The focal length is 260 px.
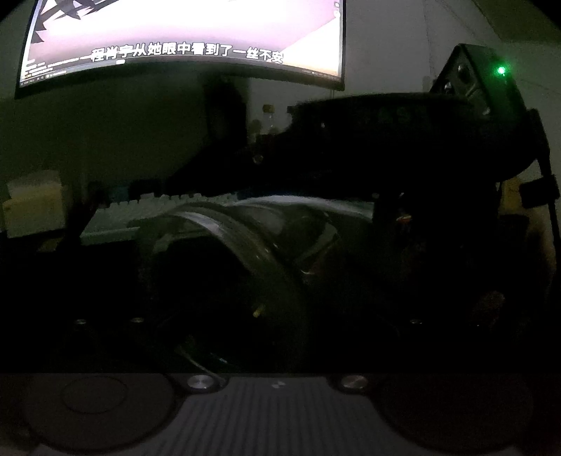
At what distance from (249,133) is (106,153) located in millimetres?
374

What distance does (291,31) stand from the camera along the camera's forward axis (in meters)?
0.370

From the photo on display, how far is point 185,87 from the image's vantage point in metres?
0.543

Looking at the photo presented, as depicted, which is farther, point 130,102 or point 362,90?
point 362,90

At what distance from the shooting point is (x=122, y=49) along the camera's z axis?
0.272m

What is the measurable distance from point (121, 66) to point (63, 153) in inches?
13.15

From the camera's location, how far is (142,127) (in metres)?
0.536

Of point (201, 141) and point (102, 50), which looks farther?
point (201, 141)

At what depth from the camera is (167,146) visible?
1.891ft

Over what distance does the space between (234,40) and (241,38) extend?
0.014 metres

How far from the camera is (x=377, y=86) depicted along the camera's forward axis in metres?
0.751

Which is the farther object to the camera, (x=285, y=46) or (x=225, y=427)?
(x=285, y=46)

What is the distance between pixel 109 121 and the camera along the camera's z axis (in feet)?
1.619

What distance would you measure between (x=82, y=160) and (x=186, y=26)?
0.414 m

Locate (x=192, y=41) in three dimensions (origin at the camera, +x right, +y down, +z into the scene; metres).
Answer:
(-0.141, -0.324, 0.316)

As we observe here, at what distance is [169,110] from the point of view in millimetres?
548

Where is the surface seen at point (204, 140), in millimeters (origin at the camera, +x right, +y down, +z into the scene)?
(-187, -252, 608)

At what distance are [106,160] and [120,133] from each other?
74 mm

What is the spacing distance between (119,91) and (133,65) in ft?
0.802

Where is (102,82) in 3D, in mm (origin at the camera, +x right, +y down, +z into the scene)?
(-437, -391, 449)

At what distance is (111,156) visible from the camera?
1.719ft

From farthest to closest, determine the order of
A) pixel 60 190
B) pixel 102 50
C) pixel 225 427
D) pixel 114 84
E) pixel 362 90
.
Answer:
pixel 362 90, pixel 114 84, pixel 60 190, pixel 102 50, pixel 225 427

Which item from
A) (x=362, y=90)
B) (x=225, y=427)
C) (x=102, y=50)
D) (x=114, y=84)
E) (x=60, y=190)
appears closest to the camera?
(x=225, y=427)
